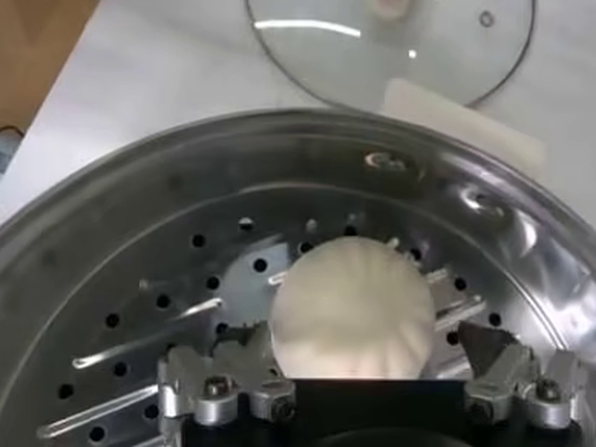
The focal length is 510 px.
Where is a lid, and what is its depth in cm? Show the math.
Pixel: (446, 40)
Endpoints: (252, 20), (532, 20)
Size in the image = 532 − 252 = 280 px
True size ≈ 27.0 cm
Depth = focal length × true size ÷ size in the image = 510 × 27.0 ÷ 280 = 49.2 cm
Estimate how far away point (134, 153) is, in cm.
18.7
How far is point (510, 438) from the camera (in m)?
0.142
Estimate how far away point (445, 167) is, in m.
0.218
